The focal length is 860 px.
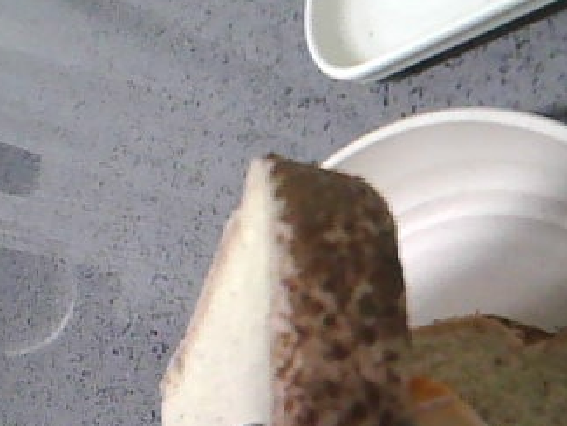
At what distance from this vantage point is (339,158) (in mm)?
214

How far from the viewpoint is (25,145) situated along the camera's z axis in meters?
0.535

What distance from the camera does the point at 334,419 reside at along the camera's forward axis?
9.3 cm

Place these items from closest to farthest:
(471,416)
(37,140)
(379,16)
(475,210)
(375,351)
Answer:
(375,351)
(471,416)
(475,210)
(379,16)
(37,140)

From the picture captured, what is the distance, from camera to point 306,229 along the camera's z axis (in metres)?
0.104

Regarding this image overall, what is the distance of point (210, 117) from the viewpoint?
33.8 centimetres

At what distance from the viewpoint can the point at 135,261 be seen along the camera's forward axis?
0.358 meters

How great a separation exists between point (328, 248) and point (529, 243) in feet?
0.315

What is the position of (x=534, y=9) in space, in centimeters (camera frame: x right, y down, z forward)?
(5.9, -4.7, 20.1)

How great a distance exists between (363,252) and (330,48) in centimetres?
17.1

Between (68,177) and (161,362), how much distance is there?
17.2cm

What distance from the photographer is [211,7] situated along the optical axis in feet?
1.198

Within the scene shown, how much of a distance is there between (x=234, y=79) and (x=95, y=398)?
0.141m

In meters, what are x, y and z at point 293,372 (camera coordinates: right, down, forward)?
(0.001, 0.018, 0.094)

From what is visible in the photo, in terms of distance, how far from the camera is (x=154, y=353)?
32.1 cm

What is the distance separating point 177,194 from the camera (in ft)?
1.127

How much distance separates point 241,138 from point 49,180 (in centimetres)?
20.0

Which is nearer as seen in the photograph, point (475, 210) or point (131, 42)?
point (475, 210)

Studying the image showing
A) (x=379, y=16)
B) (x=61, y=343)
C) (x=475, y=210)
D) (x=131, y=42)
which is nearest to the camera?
(x=475, y=210)

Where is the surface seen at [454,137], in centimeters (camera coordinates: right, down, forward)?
(3.7, -1.7, 18.8)

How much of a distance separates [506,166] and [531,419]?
0.055 meters

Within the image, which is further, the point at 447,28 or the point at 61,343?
the point at 61,343

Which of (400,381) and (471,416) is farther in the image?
(471,416)
